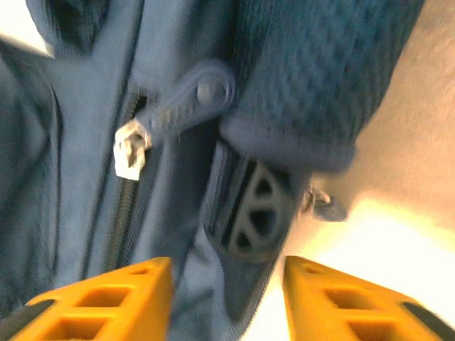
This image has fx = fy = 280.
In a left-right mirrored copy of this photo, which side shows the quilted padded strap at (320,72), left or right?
left

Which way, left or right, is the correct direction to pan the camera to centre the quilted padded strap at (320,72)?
right

